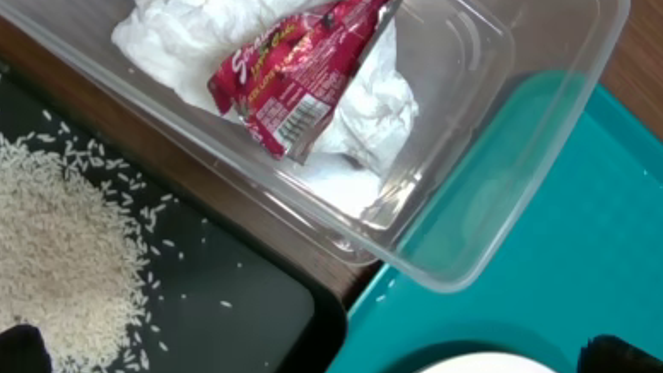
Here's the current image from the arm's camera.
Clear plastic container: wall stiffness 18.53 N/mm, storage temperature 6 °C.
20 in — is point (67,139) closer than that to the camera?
Yes.
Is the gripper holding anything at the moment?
No, nothing can be seen held between the dark gripper tips at the lower edges of the photo.
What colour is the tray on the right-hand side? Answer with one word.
Teal
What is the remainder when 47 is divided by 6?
The remainder is 5, because 6 times 7 is 42 and 47 minus 42 is 5.
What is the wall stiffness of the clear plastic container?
18.53 N/mm
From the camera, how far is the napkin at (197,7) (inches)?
11.5 in.
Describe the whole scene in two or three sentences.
A clear plastic container holding crumpled white tissue and a shiny red wrapper sits on a brown wooden surface. On the left is a black tray with a pile of white rice grains, some scattered around it. On the right is a teal tray with part of a round white object at the bottom edge of the view.
